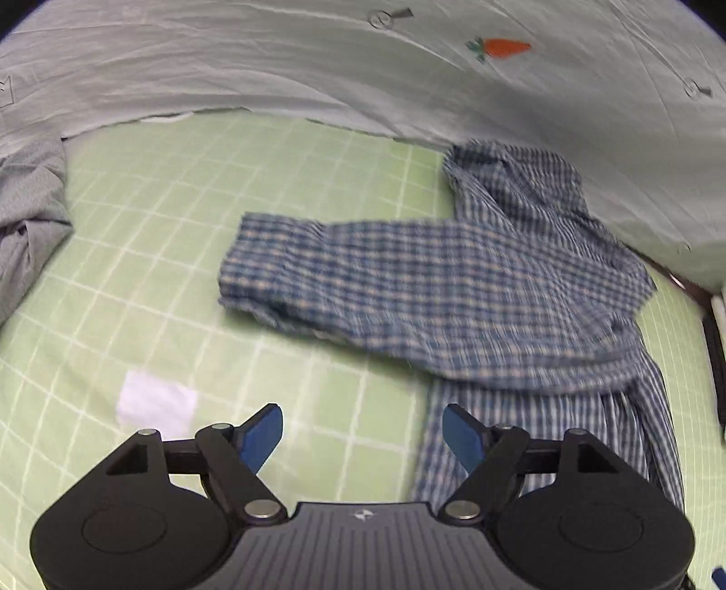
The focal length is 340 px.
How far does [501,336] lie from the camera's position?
24.9cm

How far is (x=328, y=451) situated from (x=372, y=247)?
0.509ft

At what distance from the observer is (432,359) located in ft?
0.74

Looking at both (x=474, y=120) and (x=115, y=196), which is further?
(x=474, y=120)

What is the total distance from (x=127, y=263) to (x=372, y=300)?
206 mm

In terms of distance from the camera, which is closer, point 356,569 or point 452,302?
point 356,569

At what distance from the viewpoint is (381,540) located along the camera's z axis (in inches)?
2.04

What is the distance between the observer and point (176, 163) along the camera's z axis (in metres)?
0.29

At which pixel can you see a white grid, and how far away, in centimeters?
(191, 236), 25.5 centimeters

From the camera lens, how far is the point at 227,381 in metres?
0.21

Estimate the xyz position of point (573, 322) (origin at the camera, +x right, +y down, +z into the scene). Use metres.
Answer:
(0.186, -0.005, 0.258)

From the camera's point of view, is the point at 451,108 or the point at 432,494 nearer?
the point at 432,494

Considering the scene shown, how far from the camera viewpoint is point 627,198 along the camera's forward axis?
1.253 ft

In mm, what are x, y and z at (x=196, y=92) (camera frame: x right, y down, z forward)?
(-217, -309, 326)

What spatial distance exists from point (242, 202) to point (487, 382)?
25.8 cm

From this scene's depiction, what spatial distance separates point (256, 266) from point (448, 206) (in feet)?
0.74

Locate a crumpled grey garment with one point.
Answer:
(32, 218)

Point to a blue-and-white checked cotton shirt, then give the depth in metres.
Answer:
(477, 291), 0.256 metres

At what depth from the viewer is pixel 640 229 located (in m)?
0.40

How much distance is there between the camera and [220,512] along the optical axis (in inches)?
2.22
